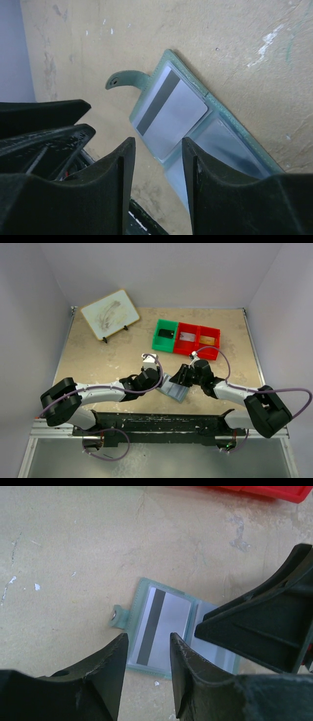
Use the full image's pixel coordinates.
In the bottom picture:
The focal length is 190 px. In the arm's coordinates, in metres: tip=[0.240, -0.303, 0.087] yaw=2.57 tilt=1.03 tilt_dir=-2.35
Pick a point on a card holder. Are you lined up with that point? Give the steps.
Card holder: pixel (161, 622)
Spot straight below the gripper: (132, 637)
Offset right in the image ≈ 0.032 m
Offset up in the image ≈ 0.016 m
Image right, in the arm's axes = (cos(yaw), sin(yaw)) = (cos(2.57), sin(2.57)) = (-0.841, 0.541)
Image up, in the arm's axes = (-sin(yaw), cos(yaw)) = (-0.541, -0.841)
Move = offset right · image right + offset up · image up = 0.032 · (-0.841, 0.541) + 0.016 · (-0.541, -0.841) = (-0.036, 0.004) m
Goal = tip + move = (0.240, -0.303) + (-0.036, 0.004) = (0.204, -0.299) m
Length of the move = √((-0.036)² + 0.004²) = 0.036 m
Lined up (within 0.02 m)? 0.036 ≥ 0.02, so no
